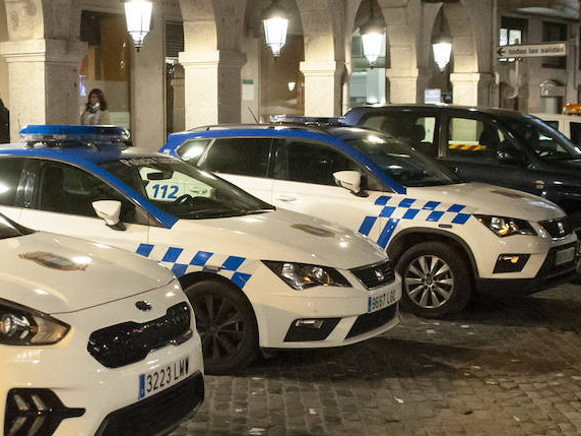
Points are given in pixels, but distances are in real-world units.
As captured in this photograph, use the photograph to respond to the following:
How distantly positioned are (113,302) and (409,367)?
138 inches

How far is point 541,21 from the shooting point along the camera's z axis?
122 feet

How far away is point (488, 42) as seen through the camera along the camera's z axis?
83.5ft

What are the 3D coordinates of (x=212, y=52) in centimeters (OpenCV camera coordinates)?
(-111, -235, 1603)

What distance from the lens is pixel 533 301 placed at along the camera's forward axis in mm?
10851

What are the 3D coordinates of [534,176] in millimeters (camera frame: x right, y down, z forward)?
(2569, -437, 12354)

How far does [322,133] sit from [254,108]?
12791 mm

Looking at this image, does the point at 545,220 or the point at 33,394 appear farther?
the point at 545,220

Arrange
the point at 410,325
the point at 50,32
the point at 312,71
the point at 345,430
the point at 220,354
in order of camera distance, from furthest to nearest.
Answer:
the point at 312,71
the point at 50,32
the point at 410,325
the point at 220,354
the point at 345,430

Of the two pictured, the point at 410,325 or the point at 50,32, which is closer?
the point at 410,325

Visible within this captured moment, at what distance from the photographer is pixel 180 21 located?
21.9 metres

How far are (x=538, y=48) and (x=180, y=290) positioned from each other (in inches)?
752

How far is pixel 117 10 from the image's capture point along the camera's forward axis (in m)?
19.5

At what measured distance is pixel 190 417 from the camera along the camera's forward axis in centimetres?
533

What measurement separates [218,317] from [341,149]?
2.94 metres

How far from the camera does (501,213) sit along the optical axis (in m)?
9.57

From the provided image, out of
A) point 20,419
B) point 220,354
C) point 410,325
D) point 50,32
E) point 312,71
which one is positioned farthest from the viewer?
point 312,71

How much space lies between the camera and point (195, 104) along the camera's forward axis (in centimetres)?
1624

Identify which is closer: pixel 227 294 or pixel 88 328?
pixel 88 328

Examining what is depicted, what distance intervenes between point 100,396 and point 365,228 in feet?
17.8

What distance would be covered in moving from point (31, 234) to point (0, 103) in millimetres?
8610

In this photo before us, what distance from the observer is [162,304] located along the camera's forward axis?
5204 millimetres

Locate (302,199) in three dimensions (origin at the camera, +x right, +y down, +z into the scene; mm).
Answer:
(95, -158, 9907)
